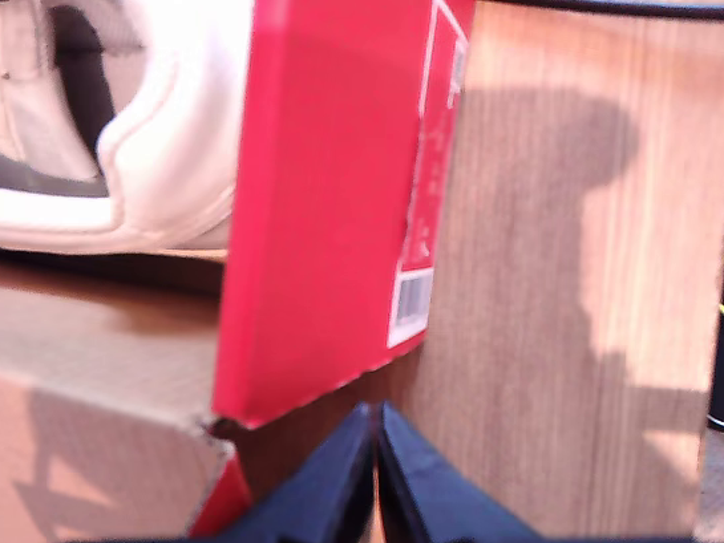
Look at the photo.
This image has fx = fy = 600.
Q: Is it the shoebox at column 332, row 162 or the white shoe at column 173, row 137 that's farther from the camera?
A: white shoe
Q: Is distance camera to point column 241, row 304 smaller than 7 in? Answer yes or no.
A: yes
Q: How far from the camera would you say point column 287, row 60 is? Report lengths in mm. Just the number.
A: 82
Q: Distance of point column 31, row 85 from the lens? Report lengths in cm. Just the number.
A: 18.8
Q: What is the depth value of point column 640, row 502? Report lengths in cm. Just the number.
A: 16.6
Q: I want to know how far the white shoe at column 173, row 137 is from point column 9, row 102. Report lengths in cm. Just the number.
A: 9.6
